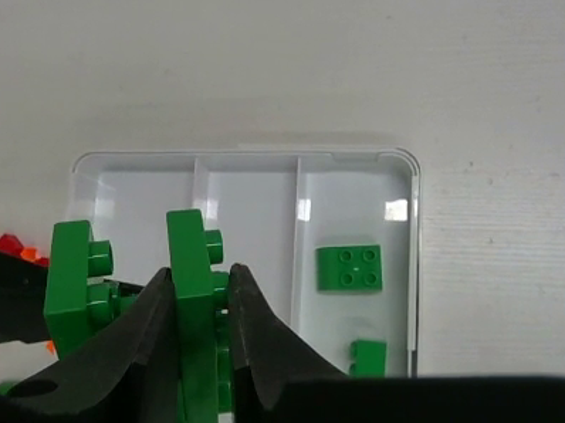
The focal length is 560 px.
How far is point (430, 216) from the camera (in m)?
0.419
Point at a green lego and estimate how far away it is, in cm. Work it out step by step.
Position in the image: (347, 268)
Edge pixels: (317, 268), (381, 268)
Span in the image = 381 − 317 = 64 px
True span ≈ 4.6 cm
Depth = focal length × true span / span in the image = 560 × 4.6 / 64 = 40.2 cm
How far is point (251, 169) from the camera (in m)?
0.449
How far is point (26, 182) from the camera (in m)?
0.514
